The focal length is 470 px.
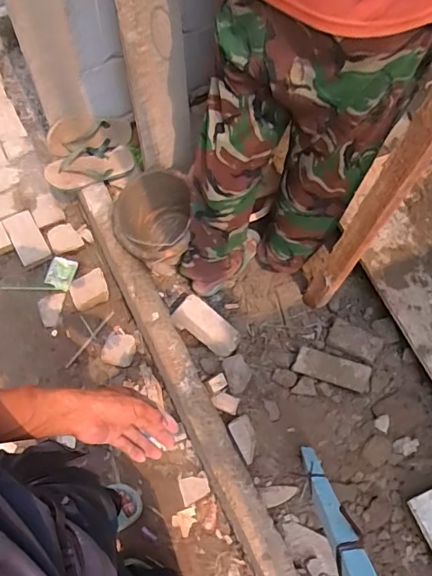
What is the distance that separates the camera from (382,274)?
1442mm

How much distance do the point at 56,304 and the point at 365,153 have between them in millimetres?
1100

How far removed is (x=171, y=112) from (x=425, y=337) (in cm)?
94.0

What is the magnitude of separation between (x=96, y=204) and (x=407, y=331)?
0.976m

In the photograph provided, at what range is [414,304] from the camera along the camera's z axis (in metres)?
1.424

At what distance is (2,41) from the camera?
207.7cm

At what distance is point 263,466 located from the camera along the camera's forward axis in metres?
1.280

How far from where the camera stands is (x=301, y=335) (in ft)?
4.755

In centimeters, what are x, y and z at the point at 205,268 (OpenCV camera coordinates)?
(-3.7, -4.6, 138.3)

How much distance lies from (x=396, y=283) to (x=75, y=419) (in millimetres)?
1146

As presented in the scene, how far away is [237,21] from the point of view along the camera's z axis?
2.982 ft

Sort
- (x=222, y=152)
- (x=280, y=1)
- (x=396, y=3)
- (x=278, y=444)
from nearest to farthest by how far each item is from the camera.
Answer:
(x=396, y=3) → (x=280, y=1) → (x=222, y=152) → (x=278, y=444)

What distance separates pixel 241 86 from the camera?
98.1cm

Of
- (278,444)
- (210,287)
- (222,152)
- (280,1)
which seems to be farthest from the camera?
(210,287)

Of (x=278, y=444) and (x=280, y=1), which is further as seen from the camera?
(x=278, y=444)

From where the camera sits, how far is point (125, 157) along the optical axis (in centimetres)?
158.2

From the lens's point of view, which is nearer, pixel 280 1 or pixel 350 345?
pixel 280 1

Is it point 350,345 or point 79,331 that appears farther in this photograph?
point 79,331

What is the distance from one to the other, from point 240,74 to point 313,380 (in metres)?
0.821

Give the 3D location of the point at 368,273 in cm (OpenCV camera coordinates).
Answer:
(43.6, -3.0, 145.1)

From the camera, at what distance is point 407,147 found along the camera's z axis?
933 mm

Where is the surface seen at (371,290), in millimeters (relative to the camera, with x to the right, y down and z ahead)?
(466, 19, 1523)
